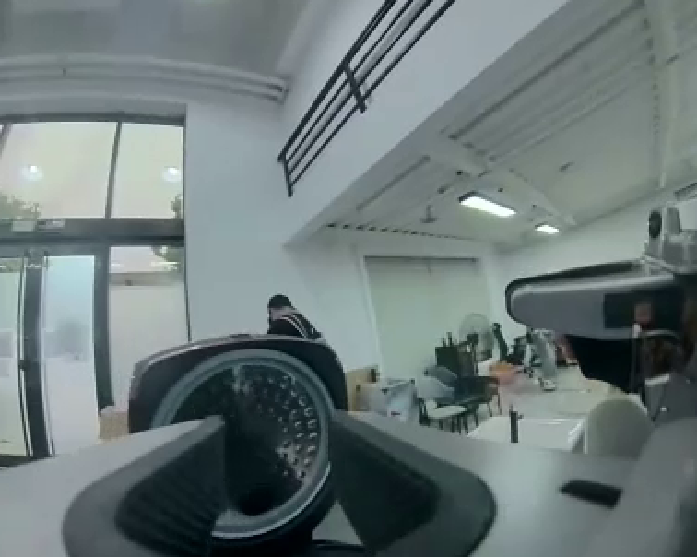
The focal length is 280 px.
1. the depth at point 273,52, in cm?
Approx. 318.4cm.
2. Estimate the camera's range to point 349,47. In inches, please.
Approx. 94.7in.
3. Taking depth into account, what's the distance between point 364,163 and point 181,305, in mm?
Approx. 2369mm.
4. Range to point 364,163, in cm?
Approx. 211.8cm.
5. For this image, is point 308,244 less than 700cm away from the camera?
Yes.
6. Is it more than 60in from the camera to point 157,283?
Yes.
